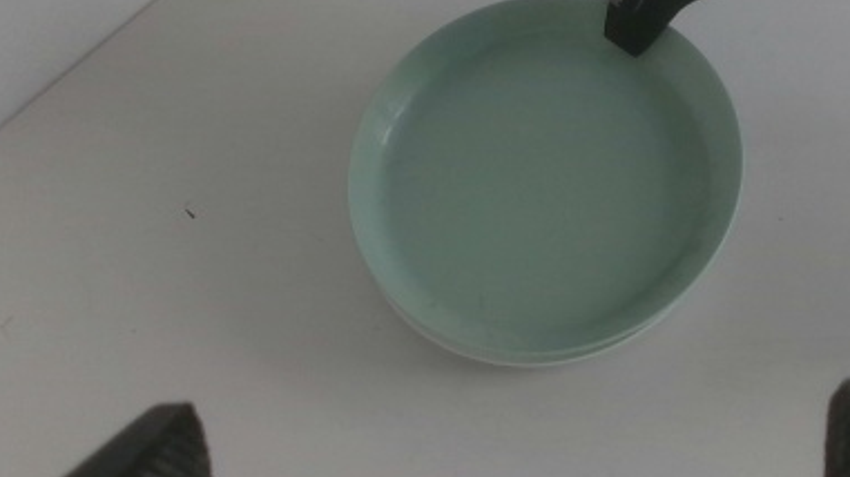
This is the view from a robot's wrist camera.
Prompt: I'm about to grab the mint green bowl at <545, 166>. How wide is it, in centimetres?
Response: about 19.8 cm

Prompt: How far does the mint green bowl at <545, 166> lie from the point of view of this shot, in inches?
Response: about 21.5 in

